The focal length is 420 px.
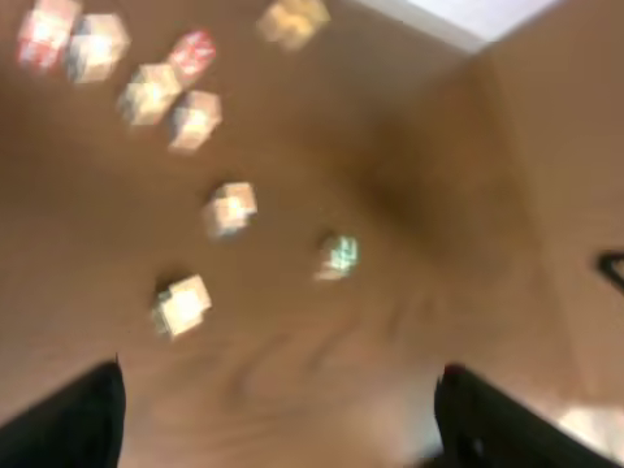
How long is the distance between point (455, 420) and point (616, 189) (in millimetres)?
950

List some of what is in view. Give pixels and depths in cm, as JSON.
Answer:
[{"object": "blue-marked block", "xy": [230, 209], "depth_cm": 41.9}, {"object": "green block", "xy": [337, 255], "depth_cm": 52.2}, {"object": "cream block", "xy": [181, 306], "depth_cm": 34.7}]

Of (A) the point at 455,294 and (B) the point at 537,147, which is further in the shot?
(B) the point at 537,147

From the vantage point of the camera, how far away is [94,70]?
368 mm

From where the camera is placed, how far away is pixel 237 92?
1.639 feet

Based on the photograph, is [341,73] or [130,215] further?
[341,73]

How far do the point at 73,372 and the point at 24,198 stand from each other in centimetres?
14.2

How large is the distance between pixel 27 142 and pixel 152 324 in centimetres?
18.5

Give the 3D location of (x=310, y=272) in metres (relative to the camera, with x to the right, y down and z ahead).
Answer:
(-0.003, 0.044, 0.492)

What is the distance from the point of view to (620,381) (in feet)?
2.798

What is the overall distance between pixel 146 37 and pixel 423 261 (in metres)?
0.472

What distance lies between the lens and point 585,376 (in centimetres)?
89.2

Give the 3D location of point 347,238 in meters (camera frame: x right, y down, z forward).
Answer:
(0.044, 0.006, 0.549)

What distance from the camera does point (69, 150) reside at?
0.353 m

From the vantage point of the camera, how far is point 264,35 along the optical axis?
22.10 inches

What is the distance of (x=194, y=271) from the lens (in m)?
0.397

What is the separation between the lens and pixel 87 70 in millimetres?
364

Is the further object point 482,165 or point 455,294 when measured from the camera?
point 482,165
